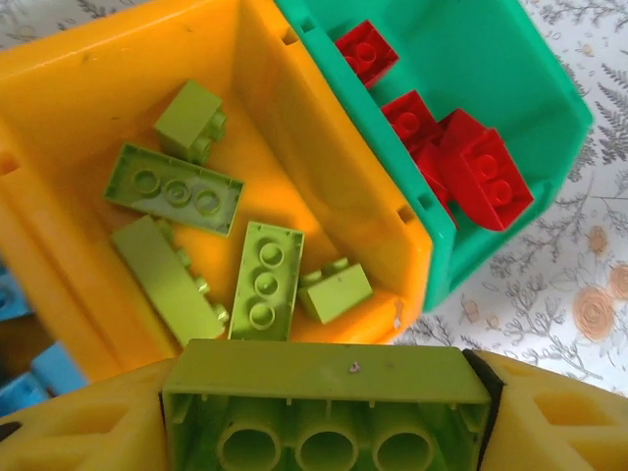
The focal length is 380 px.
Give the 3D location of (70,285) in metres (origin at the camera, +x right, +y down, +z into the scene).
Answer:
(-0.080, 0.016, 0.123)

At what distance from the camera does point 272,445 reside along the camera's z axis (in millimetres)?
77

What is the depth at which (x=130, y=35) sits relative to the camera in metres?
0.140

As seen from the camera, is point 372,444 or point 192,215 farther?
point 192,215

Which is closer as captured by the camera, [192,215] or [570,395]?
[570,395]

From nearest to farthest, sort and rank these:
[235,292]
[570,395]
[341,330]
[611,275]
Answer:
[570,395] < [341,330] < [235,292] < [611,275]

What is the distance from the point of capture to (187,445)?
7.9 centimetres

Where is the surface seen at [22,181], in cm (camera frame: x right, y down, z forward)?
(-9.5, -1.8, 12.2)

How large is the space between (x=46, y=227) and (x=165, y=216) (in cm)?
7.1

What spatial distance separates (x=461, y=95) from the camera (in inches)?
9.48

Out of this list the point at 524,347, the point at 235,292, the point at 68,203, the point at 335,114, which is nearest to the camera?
the point at 68,203

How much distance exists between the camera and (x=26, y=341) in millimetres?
178

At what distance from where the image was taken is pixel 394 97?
251 mm

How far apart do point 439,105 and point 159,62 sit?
0.176 metres

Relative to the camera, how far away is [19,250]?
0.393ft

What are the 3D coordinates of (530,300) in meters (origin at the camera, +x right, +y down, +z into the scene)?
(0.150, 0.045, 0.266)

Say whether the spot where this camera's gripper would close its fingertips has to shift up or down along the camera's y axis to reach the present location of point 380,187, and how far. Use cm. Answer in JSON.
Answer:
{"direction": "up", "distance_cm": 5.4}

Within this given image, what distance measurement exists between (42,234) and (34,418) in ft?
0.249

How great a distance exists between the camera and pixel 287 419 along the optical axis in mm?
78

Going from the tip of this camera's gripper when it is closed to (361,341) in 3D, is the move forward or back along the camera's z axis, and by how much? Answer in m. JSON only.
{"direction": "forward", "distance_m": 0.090}

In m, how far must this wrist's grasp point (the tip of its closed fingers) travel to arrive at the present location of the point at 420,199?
0.096

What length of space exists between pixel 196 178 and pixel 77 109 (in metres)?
0.062

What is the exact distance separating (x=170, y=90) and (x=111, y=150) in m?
0.045

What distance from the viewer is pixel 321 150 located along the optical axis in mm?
176

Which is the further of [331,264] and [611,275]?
[611,275]

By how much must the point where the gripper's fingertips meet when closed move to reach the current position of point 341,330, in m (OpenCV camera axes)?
(0.010, 0.011, 0.091)

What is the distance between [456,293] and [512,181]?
0.268 feet
